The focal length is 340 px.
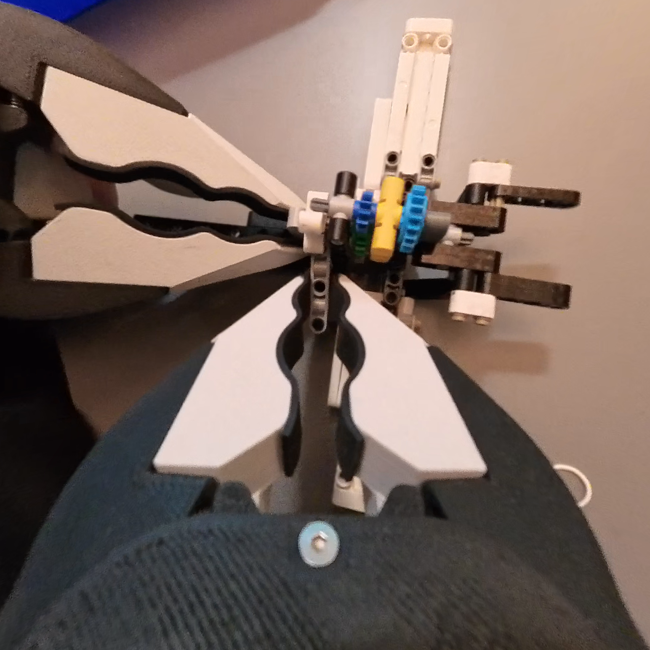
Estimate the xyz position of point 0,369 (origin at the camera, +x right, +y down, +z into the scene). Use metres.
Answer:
(-0.193, 0.026, 0.202)

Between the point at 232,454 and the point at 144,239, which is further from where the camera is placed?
the point at 144,239

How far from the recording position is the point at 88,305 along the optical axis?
0.379ft

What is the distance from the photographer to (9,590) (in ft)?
0.431

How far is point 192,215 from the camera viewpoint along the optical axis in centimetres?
20.0

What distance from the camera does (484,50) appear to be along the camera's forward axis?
6.37 inches

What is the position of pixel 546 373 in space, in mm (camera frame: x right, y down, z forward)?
(94, 20, 145)

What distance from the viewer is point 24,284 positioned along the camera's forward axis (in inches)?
4.22

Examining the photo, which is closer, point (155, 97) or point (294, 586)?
point (294, 586)

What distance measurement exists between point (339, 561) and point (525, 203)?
13.2 cm

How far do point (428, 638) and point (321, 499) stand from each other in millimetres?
132

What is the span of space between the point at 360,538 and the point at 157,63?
0.288 m

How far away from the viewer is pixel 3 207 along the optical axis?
102 mm

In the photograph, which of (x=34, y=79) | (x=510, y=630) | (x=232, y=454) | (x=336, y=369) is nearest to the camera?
(x=510, y=630)

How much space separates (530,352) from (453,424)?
96 millimetres

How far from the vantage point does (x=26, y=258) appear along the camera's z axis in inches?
4.17

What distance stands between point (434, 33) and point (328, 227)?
13.0cm

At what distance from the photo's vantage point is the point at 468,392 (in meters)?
0.081

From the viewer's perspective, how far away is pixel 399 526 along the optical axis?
2.10 inches

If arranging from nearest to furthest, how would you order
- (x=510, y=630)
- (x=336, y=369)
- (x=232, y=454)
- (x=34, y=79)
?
(x=510, y=630) → (x=232, y=454) → (x=34, y=79) → (x=336, y=369)

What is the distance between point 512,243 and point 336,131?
0.107 metres

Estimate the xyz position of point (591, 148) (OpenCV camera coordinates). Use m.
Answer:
(0.117, -0.078, 0.147)
